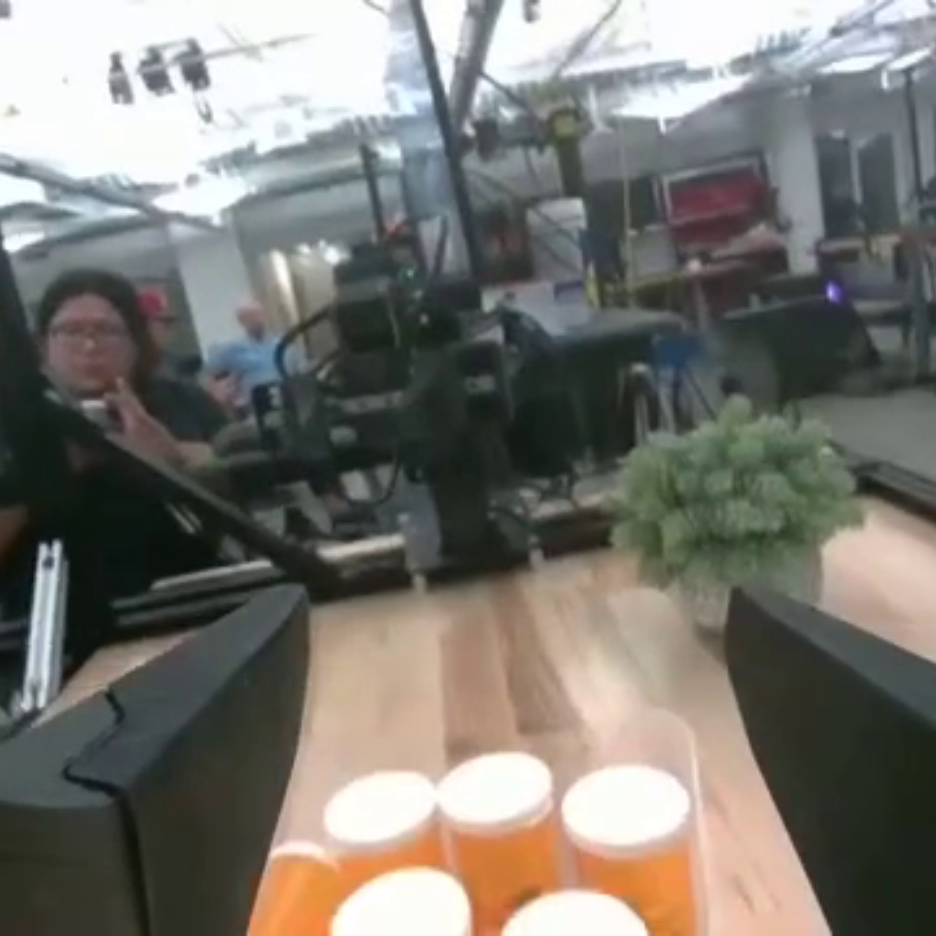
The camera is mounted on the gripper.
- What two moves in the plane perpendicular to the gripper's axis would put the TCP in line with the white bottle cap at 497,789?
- 1.2 cm to the right and 17.4 cm down
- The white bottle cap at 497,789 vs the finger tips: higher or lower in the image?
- Lower
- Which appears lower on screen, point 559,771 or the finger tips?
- Point 559,771
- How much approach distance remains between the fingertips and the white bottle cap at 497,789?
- Roughly 16.7 cm
